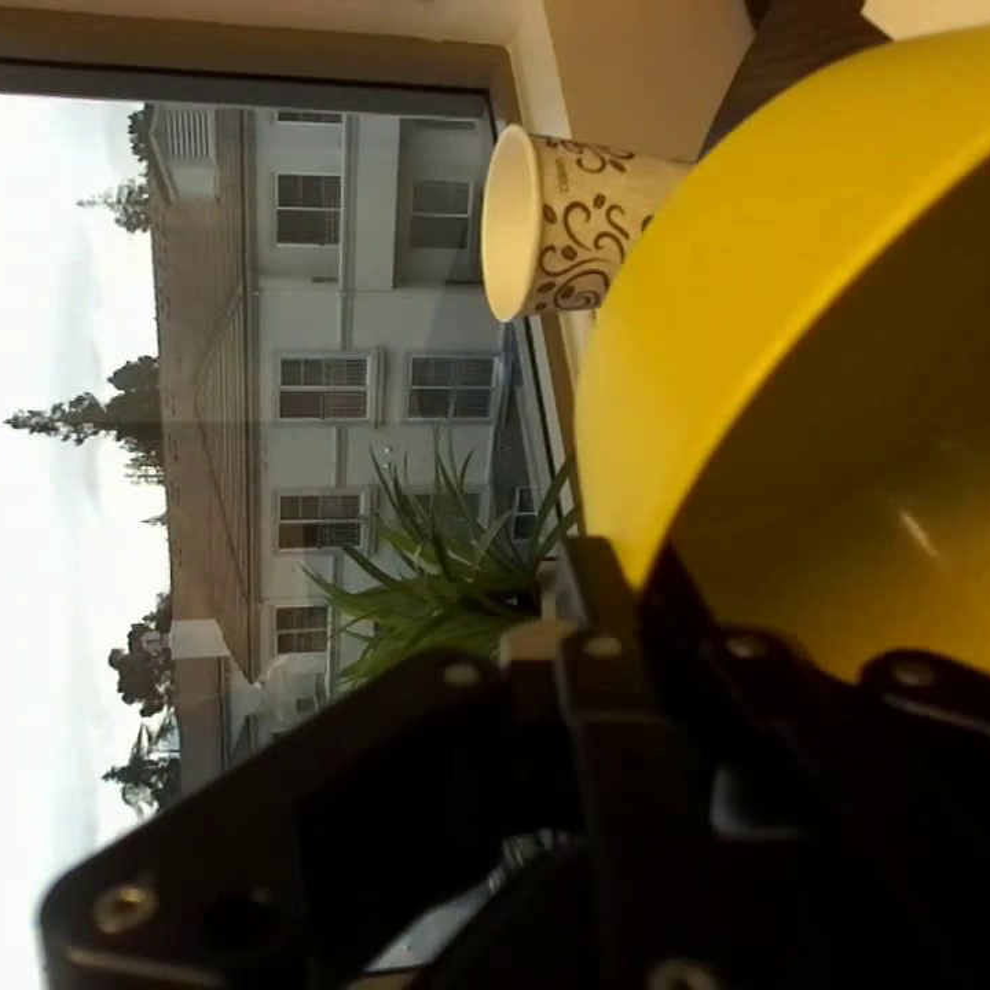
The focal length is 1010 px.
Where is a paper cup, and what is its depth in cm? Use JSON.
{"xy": [568, 222], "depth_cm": 43.2}
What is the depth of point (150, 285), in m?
1.423
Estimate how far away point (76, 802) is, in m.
1.203
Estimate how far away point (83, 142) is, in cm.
143.1
